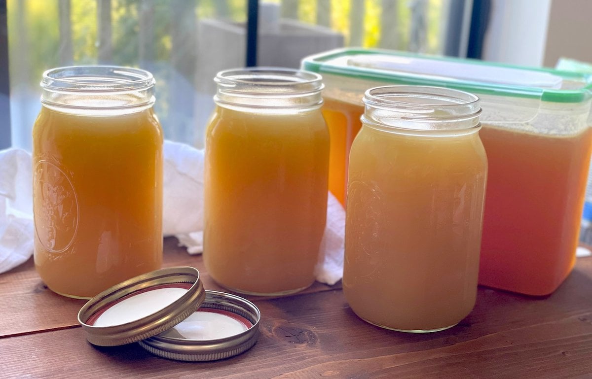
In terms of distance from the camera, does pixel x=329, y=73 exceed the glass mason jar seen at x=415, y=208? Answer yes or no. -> Yes.
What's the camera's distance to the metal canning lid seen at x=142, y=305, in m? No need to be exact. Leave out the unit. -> 0.72
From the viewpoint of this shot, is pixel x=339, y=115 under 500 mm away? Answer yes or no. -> No.
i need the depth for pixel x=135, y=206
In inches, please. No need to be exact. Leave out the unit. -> 30
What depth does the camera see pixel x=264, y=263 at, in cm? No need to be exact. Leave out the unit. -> 77
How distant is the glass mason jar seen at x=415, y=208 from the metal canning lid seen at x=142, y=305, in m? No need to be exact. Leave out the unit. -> 0.20
